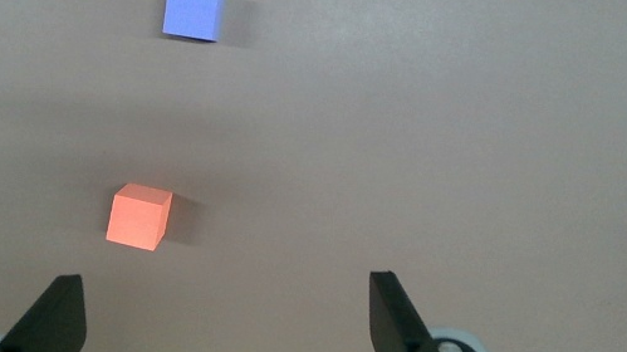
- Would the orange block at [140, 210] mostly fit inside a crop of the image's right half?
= no
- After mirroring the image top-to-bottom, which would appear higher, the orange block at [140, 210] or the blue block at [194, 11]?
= the orange block
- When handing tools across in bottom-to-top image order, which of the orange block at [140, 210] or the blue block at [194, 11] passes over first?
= the orange block
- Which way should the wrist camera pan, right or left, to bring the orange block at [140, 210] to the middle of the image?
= left
